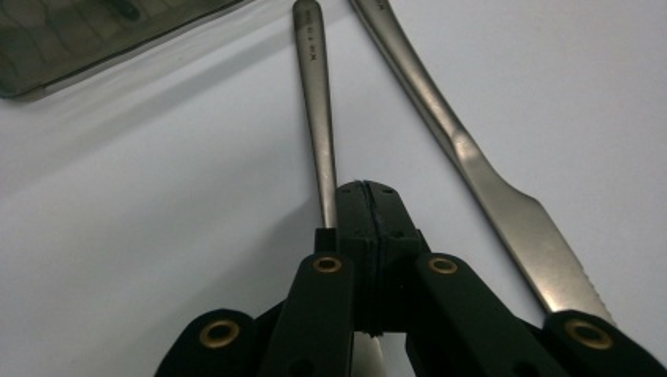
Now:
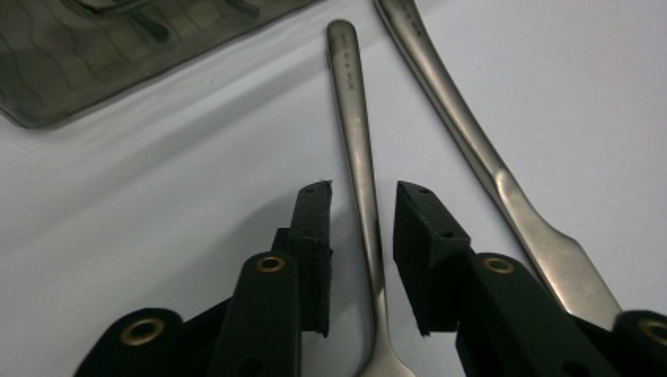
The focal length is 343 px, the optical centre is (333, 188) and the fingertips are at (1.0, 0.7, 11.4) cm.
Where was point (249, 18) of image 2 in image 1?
out of view
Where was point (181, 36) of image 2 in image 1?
[151, 15]
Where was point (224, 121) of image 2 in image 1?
[190, 92]
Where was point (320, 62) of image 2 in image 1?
[286, 37]
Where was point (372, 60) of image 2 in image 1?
[336, 34]
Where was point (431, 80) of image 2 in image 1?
[393, 49]
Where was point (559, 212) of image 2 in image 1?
[522, 175]
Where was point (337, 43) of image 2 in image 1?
[301, 19]
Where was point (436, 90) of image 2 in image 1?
[397, 58]
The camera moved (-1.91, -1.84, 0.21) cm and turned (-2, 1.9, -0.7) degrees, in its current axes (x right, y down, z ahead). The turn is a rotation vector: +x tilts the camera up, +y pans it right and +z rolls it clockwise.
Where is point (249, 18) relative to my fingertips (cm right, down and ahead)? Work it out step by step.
Match in image 1: out of view, so can't triangulate
Depth: about 13.6 cm
Right of the camera: about -3.4 cm
Down from the camera: about -6.9 cm
Offset = (right, down, depth) - fingertips = (-3.4, -6.9, 13.6) - (1.0, 0.7, 11.4) = (-4.4, -7.6, 2.2) cm
Between the fingers? no
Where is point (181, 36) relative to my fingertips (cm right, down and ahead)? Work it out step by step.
Match in image 1: (151, 15)
Lens distortion: small
With the camera's turn undone = (151, 15) rotated by (2, -1.9, 0.7) degrees = (135, -6)
Parallax in x = 135 - 181 = -46 px
Pixels from centre = 135 - 333 = -198 px
Depth = (focal length * move right - pixels from centre * move ahead) / parallax = (343 * (-1.91) - (-198) * 0.21) / (-46) = (-655.13 - (-41.58)) / (-46) = -613.55 / (-46) = 13.3 cm
Right of the camera: about -6.0 cm
Down from the camera: about -6.0 cm
Offset = (right, down, depth) - fingertips = (-6.0, -6.0, 13.3) - (1.0, 0.7, 11.4) = (-7.0, -6.7, 1.9) cm
Between the fingers? no
